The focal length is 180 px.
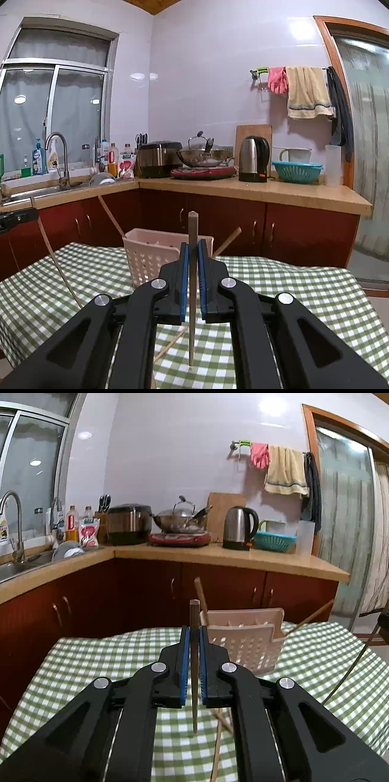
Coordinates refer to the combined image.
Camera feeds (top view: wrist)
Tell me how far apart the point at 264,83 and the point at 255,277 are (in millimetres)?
1204

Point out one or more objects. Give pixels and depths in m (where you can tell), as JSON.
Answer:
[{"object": "pale pink perforated utensil basket", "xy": [149, 261], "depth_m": 0.344}, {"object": "glass sliding door", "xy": [380, 179]}, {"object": "green checked table", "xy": [296, 287], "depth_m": 0.366}]

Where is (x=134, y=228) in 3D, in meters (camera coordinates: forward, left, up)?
(1.050, 0.362, -0.199)

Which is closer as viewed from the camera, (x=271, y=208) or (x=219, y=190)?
(x=271, y=208)

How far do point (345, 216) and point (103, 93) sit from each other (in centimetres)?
198.0

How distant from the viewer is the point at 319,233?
0.539 m

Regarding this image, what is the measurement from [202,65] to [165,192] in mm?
1177

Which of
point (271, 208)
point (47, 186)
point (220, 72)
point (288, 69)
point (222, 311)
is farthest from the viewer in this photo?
point (220, 72)

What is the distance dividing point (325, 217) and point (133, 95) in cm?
183.0

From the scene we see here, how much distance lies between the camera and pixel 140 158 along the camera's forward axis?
46.18 inches

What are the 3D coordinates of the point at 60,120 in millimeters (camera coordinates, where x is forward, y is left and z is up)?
(1193, 1157, 665)

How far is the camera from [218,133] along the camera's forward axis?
1.331m

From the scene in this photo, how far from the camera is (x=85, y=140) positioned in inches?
56.12

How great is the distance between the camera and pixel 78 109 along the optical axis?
1321 mm

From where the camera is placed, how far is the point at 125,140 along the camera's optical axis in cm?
157.2

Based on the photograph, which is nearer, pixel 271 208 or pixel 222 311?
pixel 222 311

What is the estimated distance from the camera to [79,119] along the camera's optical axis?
1.343m

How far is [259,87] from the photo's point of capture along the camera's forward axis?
3.543ft
